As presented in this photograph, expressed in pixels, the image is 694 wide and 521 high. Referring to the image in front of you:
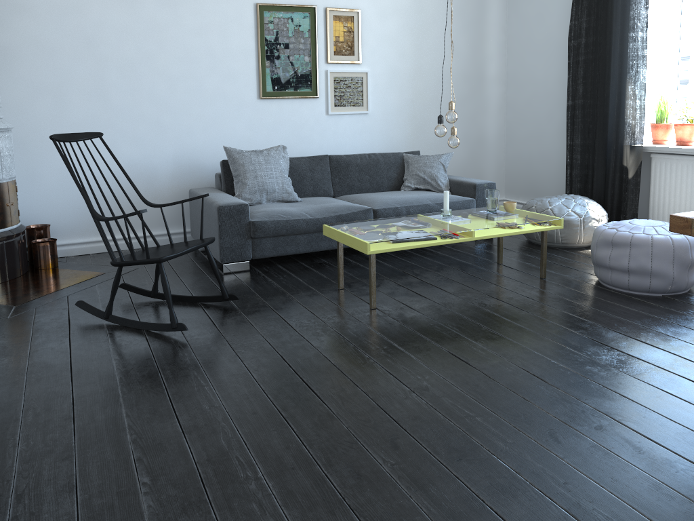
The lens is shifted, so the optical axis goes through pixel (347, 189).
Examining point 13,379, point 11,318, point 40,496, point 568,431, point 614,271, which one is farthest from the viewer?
point 614,271

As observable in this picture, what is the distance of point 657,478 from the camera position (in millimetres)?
1782

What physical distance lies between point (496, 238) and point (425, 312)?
2016 millimetres

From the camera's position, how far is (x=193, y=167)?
16.6 feet

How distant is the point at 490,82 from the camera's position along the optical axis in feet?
20.7

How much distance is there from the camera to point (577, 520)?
5.26 feet

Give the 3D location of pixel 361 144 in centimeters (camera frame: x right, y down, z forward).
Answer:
(14, -43, 573)

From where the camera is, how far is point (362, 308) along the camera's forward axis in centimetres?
335

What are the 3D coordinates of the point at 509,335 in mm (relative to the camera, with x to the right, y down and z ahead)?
(796, 713, 2915)

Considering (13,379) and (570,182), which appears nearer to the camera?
(13,379)

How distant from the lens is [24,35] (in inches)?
174

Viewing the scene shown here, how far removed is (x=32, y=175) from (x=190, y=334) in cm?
238

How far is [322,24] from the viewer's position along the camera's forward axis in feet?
17.8

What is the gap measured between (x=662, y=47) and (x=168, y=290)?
4550 mm

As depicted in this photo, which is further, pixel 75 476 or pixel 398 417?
pixel 398 417

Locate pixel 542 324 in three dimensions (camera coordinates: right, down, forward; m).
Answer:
(1.00, 0.69, 3.05)

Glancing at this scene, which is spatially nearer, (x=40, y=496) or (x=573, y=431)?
(x=40, y=496)

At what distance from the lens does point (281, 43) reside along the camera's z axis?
208 inches

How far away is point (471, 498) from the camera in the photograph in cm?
170

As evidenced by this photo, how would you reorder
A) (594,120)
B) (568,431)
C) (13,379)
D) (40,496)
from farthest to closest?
1. (594,120)
2. (13,379)
3. (568,431)
4. (40,496)

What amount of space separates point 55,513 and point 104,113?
3576 mm

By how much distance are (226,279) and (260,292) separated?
413 mm

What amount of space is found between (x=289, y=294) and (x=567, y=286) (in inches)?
67.5
